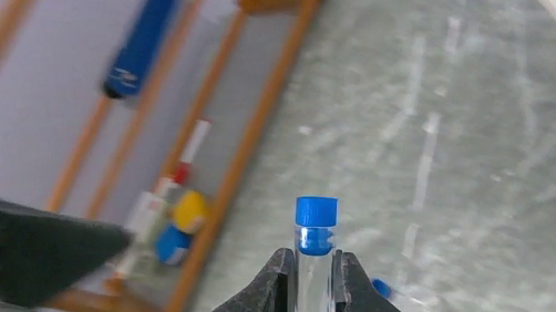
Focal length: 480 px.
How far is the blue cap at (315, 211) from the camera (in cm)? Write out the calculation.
Actual span: about 1.2 cm
Edges: (296, 211), (337, 211)
Span in pixels = 337 - 296 = 41 px
Distance = focal length * actual span / span in pixels = 480 * 1.2 / 41 = 14.0 cm
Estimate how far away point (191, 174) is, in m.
0.690
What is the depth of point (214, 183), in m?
0.649
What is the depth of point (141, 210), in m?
0.648
